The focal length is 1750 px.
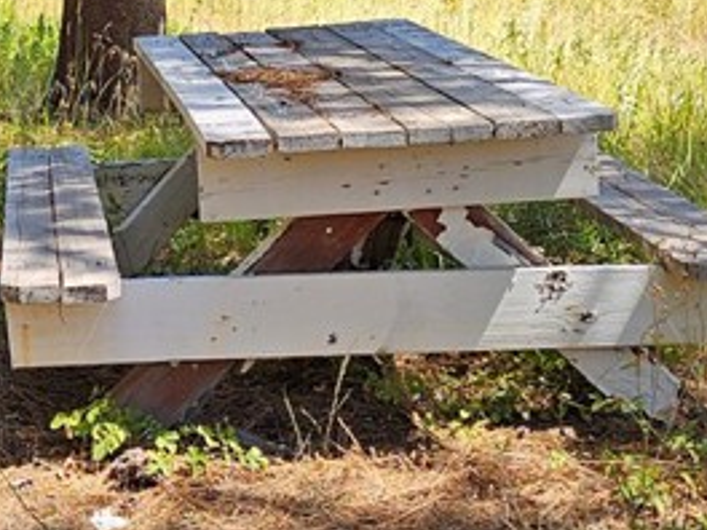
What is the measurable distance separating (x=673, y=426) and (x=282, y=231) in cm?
94

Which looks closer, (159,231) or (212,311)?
(212,311)

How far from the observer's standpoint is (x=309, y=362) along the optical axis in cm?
434

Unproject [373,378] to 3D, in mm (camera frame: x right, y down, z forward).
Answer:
(42, 259, 4074)

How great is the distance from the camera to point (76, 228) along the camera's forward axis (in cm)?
389

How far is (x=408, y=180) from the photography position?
12.0 feet

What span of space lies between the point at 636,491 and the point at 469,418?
542mm

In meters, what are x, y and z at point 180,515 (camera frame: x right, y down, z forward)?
(-0.34, 0.48, 3.40)

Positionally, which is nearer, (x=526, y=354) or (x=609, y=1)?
(x=526, y=354)

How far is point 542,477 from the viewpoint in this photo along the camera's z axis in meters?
3.62

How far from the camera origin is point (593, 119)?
3.62 meters

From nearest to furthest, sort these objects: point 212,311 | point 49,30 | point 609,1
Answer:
point 212,311, point 49,30, point 609,1

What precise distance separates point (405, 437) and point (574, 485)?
424mm

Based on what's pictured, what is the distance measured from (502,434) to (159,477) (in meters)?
0.77

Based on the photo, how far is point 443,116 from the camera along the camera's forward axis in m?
3.61

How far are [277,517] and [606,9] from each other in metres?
7.38

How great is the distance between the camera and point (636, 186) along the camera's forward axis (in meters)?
4.48

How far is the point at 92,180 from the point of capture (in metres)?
4.45

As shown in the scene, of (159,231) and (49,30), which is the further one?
(49,30)

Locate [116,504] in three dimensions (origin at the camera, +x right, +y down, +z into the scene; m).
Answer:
(-0.47, 0.47, 3.44)

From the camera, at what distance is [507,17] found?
31.4 feet

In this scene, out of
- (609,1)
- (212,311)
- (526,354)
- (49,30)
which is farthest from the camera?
(609,1)

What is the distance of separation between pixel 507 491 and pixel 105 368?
112 centimetres
